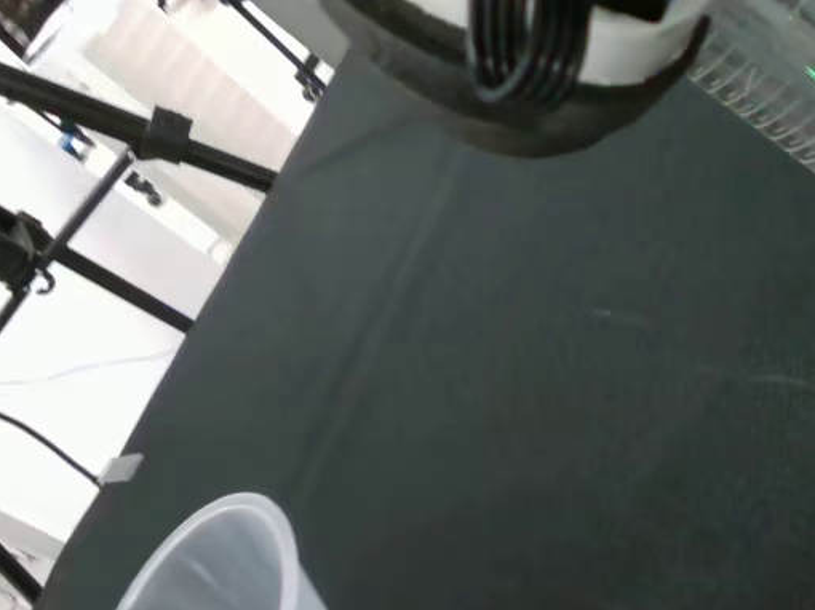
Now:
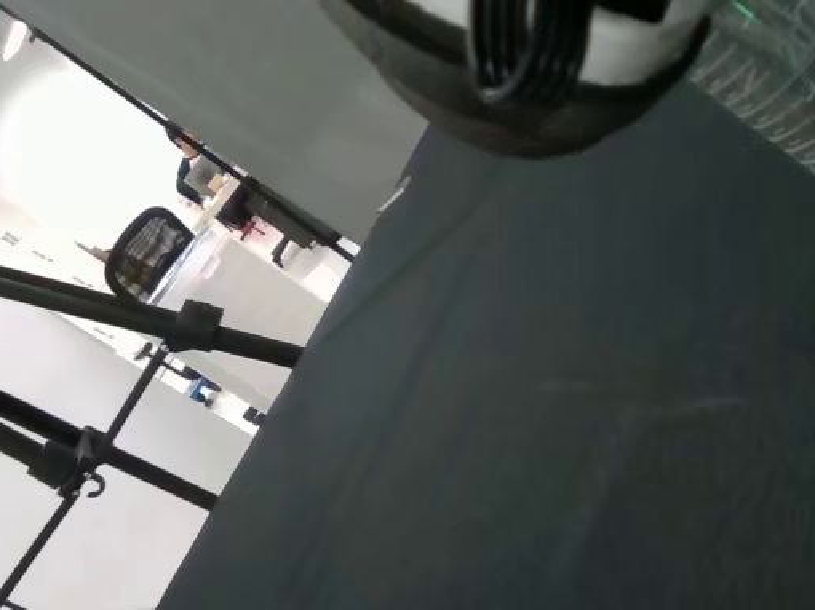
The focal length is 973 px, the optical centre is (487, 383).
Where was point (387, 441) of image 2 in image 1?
[411, 317]
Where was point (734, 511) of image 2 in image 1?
[808, 485]
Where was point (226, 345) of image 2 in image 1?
[195, 159]
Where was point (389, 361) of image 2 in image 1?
[399, 226]
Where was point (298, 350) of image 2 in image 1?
[269, 174]
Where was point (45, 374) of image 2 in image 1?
out of view
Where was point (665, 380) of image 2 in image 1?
[734, 343]
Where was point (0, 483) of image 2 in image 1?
out of view
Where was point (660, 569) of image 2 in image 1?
[736, 519]
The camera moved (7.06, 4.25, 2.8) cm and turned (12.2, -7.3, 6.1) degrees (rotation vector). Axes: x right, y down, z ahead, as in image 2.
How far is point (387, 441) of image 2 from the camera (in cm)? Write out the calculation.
Same point in image 1: (411, 317)
Lens distortion: small
With the camera's turn undone = (411, 317) rotated by (-12.2, 7.3, -6.1) degrees = (540, 527)
Disparity in x = 540 - 387 = 153 px
Pixels from centre = 540 - 487 = 53 px
Depth = (focal length * move right - pixels from centre * move ahead) / disparity = (973 * 7.06 - 53 * 2.8) / 153 = (6869.38 - 148.4) / 153 = 6720.98 / 153 = 43.9 cm
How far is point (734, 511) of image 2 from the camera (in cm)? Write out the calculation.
Same point in image 1: (808, 485)
Lens distortion: small
With the camera's turn undone = (808, 485) rotated by (-12.2, 7.3, -6.1) degrees = (992, 668)
Disparity in x = 992 - 734 = 258 px
Pixels from centre = 992 - 487 = 505 px
Depth = (focal length * move right - pixels from centre * move ahead) / disparity = (973 * 7.06 - 505 * 2.8) / 258 = (6869.38 - 1414) / 258 = 5455.38 / 258 = 21.1 cm
